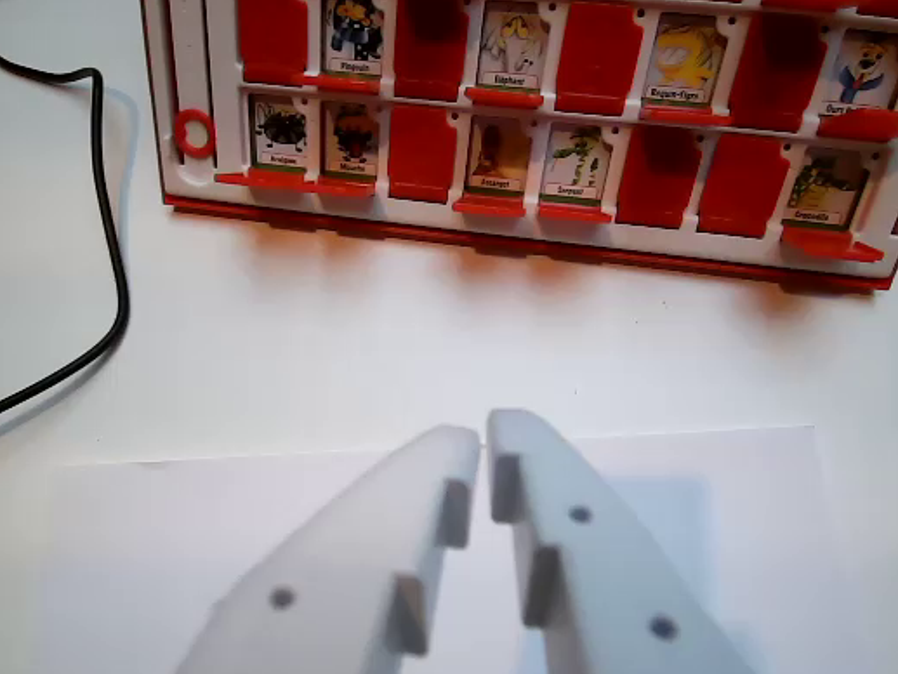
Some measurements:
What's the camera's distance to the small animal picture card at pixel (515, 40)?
22.4 cm

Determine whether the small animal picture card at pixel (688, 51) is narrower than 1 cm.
no

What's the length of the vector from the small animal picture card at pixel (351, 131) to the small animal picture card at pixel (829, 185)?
18.6 cm

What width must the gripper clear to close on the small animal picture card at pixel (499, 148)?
2.4 cm

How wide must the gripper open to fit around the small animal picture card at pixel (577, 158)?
2.5 cm

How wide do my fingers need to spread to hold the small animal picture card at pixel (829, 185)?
2.5 cm

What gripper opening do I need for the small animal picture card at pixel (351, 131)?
2.2 cm

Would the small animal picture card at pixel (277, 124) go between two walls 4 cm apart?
yes

